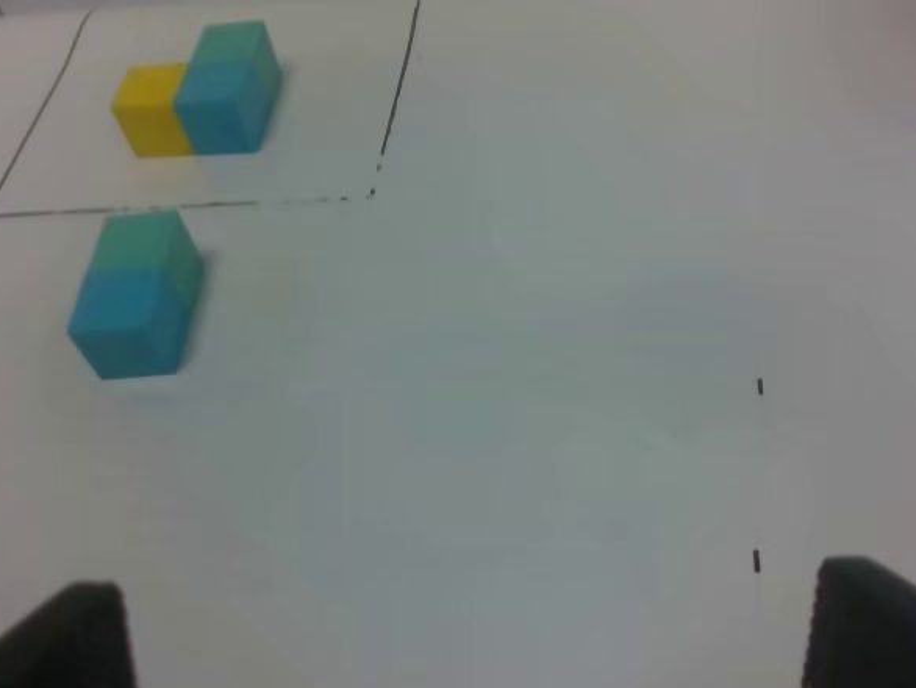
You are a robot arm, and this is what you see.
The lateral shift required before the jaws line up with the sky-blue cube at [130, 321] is 13.8 cm to the left.
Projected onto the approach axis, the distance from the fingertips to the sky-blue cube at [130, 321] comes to 34.5 cm.
